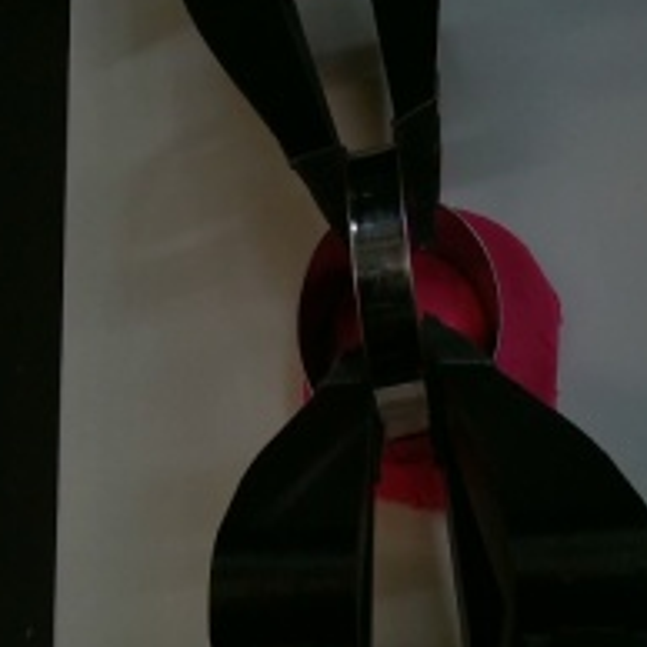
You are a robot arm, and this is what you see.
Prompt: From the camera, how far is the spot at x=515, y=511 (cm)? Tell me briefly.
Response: Close to 7.4 centimetres.

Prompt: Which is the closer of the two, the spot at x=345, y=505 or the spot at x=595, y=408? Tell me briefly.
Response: The spot at x=345, y=505 is in front.

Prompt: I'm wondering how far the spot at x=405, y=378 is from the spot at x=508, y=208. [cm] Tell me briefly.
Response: Close to 6.7 centimetres.

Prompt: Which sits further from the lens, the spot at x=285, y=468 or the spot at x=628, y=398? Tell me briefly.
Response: Farther: the spot at x=628, y=398

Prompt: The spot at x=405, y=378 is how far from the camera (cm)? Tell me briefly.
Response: The depth is 10.7 centimetres.

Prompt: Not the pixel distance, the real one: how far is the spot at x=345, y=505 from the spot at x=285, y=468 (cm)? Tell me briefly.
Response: That's roughly 1.5 centimetres.

